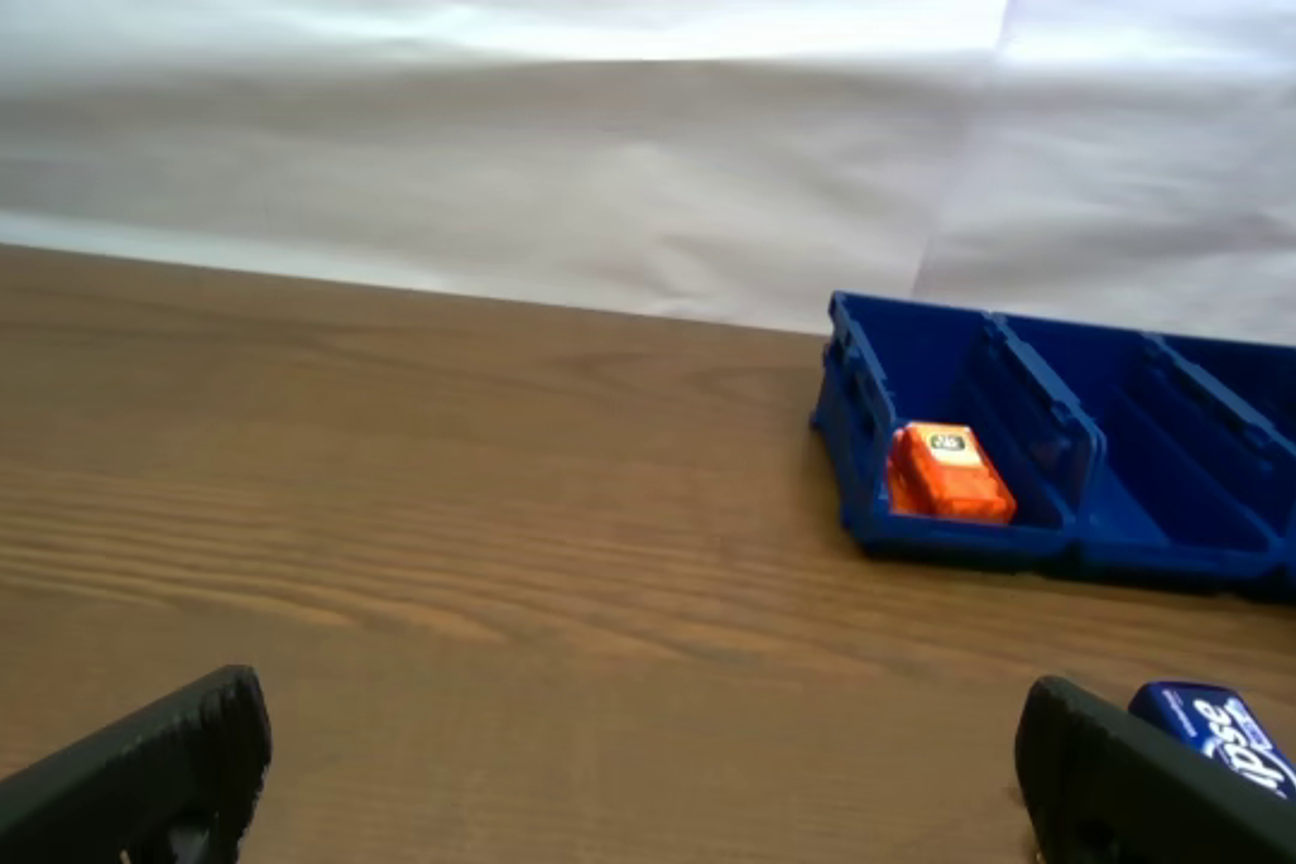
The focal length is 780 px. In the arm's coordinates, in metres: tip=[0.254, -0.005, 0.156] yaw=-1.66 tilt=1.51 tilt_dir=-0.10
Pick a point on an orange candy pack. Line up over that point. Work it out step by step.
Orange candy pack: pixel (944, 478)
Spot straight below the gripper: below the picture
Offset right in the picture: about 0.152 m
Offset up in the picture: about 0.256 m
Picture right, in the arm's axes = (cos(yaw), sin(yaw)) = (cos(-1.66), sin(-1.66)) = (-0.089, -0.996)
Picture up, in the arm's axes = (-sin(yaw), cos(yaw)) = (0.996, -0.089)
Move = offset right * picture right + offset up * picture up = 0.152 * (-0.089, -0.996) + 0.256 * (0.996, -0.089) = (0.241, -0.174) m
New position = tip + move = (0.254, -0.005) + (0.241, -0.174) = (0.495, -0.179) m
Distance to move = sqrt(0.241^2 + (-0.174)^2) = 0.297 m
Lined up before moving (within 0.02 m)? 0.297 >= 0.02, so no
